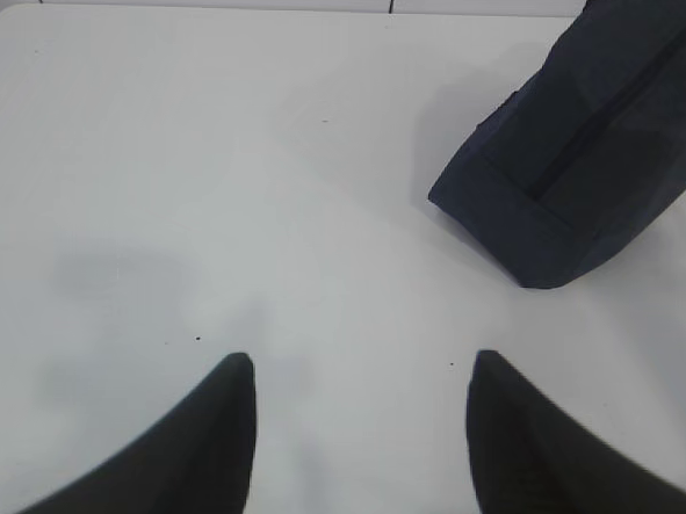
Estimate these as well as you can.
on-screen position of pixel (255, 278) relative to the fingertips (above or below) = above
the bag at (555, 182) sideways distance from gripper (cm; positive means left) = -13
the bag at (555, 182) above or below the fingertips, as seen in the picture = above
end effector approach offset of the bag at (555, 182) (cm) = 26
